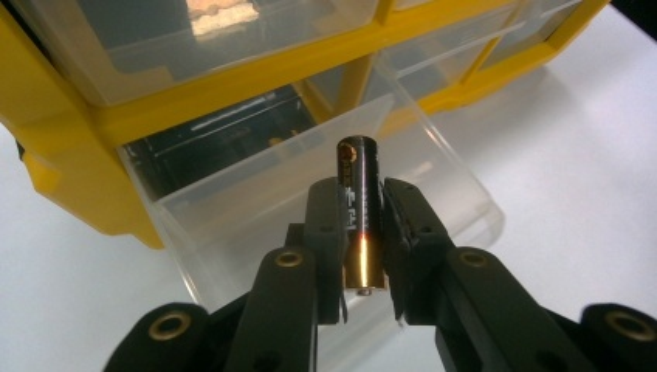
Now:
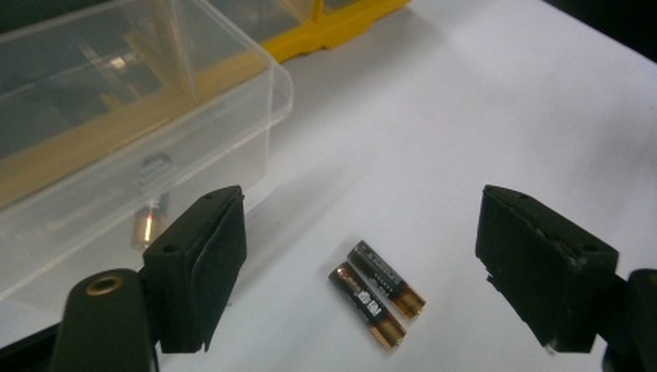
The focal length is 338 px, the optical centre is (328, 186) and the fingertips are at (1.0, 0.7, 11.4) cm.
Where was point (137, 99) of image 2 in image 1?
[303, 152]
